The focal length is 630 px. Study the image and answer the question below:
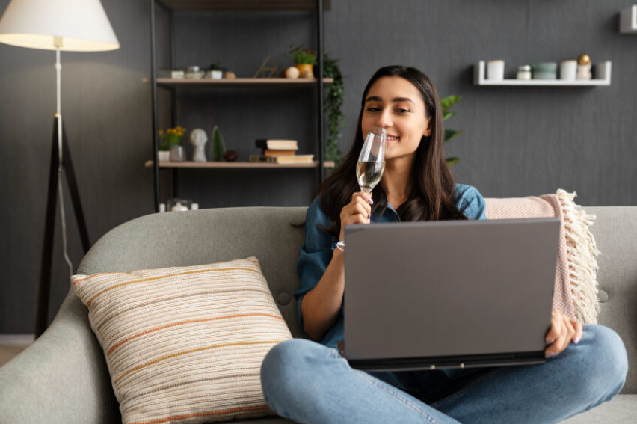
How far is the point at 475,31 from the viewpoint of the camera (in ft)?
10.6

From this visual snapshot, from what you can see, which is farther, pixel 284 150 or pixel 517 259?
pixel 284 150

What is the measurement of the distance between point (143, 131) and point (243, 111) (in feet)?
1.76

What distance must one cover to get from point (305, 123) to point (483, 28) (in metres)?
1.05

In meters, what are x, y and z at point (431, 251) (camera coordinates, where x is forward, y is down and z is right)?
(1.01, 0.06, 0.18)

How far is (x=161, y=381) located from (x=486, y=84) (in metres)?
2.40

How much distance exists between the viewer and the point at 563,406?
3.85ft

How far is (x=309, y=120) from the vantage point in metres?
3.33

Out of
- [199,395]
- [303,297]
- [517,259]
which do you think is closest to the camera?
[517,259]

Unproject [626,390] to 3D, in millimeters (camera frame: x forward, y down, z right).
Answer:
(1574, 452, 779)

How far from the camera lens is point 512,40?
3.23 metres

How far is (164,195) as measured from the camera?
11.1ft

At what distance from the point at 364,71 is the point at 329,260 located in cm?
196

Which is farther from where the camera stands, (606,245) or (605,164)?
(605,164)

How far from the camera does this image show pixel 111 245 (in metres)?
1.63

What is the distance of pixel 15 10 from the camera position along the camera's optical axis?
106 inches

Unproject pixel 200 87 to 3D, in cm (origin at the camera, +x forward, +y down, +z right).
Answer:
(329, -65, -61)

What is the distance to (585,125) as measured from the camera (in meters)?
3.26

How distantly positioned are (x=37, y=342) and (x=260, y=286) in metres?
0.49

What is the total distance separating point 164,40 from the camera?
3.30m

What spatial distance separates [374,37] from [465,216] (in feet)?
6.27

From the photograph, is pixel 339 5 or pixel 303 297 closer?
pixel 303 297

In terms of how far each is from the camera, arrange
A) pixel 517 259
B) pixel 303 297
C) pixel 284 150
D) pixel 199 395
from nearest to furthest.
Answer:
pixel 517 259 < pixel 199 395 < pixel 303 297 < pixel 284 150
